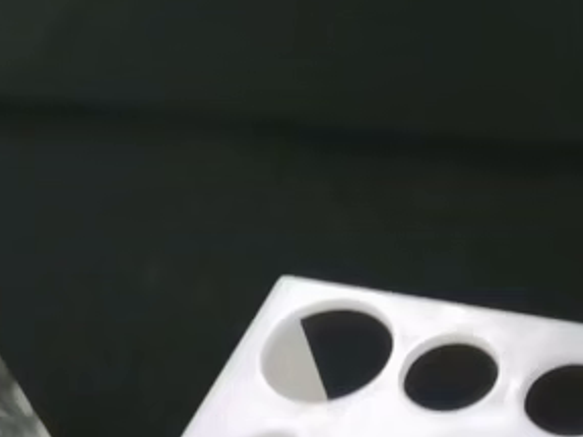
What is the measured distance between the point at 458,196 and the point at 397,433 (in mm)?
200

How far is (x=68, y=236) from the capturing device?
0.487 metres

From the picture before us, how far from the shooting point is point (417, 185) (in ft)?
1.518

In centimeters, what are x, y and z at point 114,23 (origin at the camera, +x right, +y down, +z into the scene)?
(-8.2, -9.2, 59.9)

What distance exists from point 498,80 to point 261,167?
10.3cm

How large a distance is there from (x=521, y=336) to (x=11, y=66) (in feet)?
1.220

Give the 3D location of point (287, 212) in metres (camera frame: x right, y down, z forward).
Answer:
(-0.002, -0.002, 0.468)

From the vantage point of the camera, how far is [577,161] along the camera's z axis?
452 mm

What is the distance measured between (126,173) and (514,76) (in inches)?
6.35

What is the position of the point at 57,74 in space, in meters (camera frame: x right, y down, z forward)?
(-0.104, -0.065, 0.576)

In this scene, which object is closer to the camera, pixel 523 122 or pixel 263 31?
pixel 523 122

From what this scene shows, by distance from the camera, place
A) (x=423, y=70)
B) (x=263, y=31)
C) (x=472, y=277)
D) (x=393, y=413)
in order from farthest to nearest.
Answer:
(x=263, y=31)
(x=423, y=70)
(x=472, y=277)
(x=393, y=413)

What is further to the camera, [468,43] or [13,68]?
[13,68]

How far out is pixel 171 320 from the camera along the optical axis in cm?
44.0

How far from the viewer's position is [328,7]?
0.569m

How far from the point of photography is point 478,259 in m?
0.426

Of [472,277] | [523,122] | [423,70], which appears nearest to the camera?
[472,277]

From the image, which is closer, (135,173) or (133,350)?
(133,350)

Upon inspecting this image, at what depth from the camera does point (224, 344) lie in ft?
1.394

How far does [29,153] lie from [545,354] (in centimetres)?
31.5

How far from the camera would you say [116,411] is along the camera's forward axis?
1.357ft

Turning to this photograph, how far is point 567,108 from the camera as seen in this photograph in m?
0.476

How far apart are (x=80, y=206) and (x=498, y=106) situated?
0.169m
